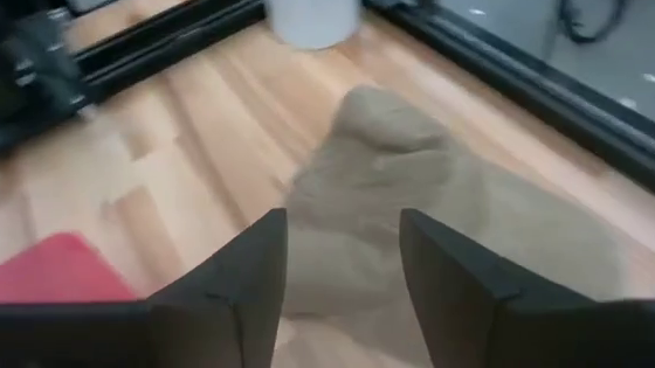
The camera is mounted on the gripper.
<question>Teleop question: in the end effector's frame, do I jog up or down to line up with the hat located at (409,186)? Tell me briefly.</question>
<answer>Go down.</answer>
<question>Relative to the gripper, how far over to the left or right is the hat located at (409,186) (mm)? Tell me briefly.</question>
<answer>Maybe 51 mm to the right.</answer>
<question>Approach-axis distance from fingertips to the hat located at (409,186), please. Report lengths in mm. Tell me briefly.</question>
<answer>Approx. 124 mm.</answer>
